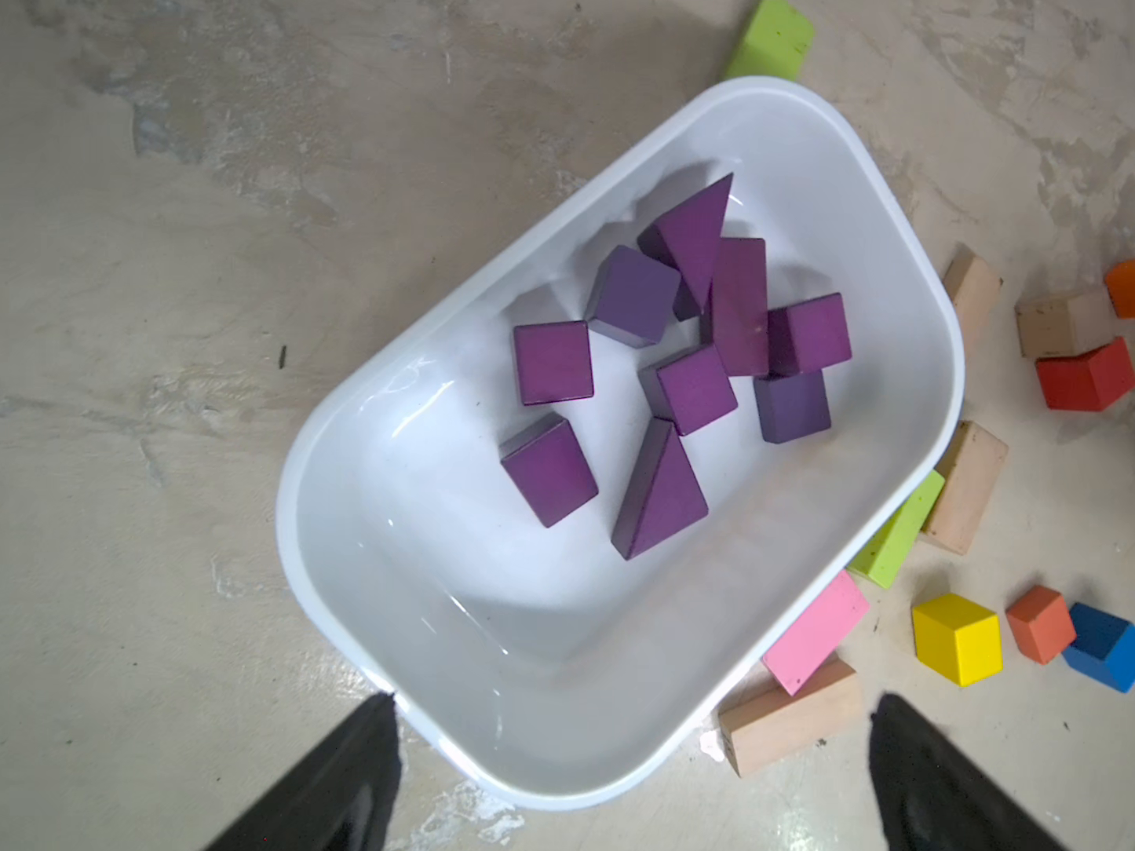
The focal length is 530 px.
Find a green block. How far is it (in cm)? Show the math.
Location: (780, 31)
Edge pixels: (744, 33), (802, 62)
Size in the image = sqrt((802 - 744)^2 + (62 - 33)^2) = 65 px
Real size: about 2.9 cm
Distance from the camera = focal length * real size / size in the image = 530 * 2.9 / 65 = 23.6 cm
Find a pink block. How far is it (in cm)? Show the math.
Location: (837, 607)
Edge pixels: (776, 678), (857, 588)
Size in the image = sqrt((857 - 776)^2 + (678 - 588)^2) = 121 px
Real size: about 5.9 cm
Distance from the camera = focal length * real size / size in the image = 530 * 5.9 / 121 = 25.8 cm
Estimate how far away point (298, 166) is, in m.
0.20
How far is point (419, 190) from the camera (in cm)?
21.6
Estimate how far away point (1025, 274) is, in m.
0.30
